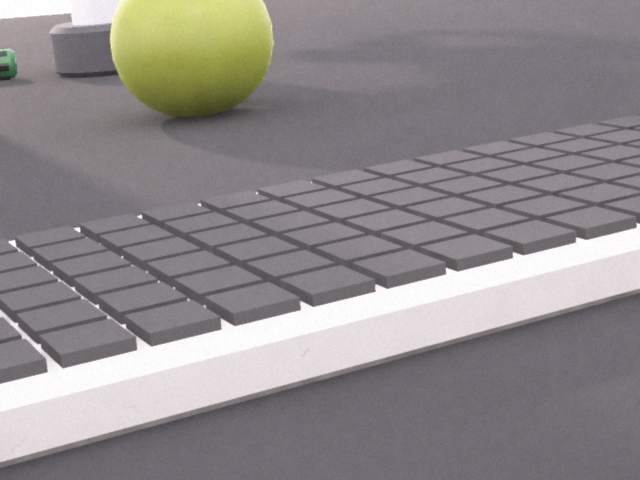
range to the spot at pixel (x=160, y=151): 56.9 cm
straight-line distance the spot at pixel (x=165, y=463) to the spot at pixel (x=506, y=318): 9.3 cm
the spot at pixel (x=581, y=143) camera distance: 41.5 cm
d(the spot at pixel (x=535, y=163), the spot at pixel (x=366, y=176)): 5.2 cm
